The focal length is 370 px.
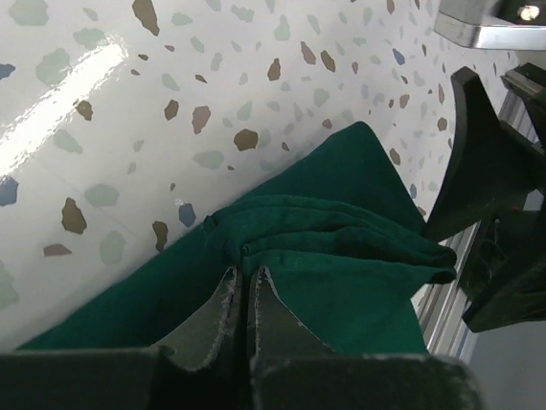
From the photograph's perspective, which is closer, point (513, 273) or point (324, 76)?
point (513, 273)

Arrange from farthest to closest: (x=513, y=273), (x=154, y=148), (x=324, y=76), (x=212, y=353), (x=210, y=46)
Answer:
(x=324, y=76) → (x=210, y=46) → (x=154, y=148) → (x=513, y=273) → (x=212, y=353)

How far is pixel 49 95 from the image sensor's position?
0.657 feet

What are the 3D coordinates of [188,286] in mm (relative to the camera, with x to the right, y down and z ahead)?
(-50, 48, 219)

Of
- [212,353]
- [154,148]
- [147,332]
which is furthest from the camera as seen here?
[154,148]

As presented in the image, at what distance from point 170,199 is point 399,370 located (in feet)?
0.725

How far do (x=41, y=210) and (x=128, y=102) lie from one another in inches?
3.12

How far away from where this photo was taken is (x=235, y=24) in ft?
0.878

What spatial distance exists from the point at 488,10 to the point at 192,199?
18.6 cm

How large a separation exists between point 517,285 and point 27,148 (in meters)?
0.264

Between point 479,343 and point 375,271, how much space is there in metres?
0.352

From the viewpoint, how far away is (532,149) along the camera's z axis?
22.0 centimetres

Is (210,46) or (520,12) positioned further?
(210,46)

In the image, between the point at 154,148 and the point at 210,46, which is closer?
the point at 154,148

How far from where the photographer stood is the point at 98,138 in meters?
0.214

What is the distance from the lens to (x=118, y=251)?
0.220 metres

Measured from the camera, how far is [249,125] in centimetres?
27.4

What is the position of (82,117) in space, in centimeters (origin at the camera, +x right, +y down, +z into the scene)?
(-10.7, -4.9, 20.9)

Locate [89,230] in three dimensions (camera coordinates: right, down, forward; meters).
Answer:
(-0.104, 0.014, 0.211)

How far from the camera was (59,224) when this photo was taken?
20.2 cm

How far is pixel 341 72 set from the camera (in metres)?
0.331

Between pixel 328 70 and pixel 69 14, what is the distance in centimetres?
19.8

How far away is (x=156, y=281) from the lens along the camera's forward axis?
0.216m
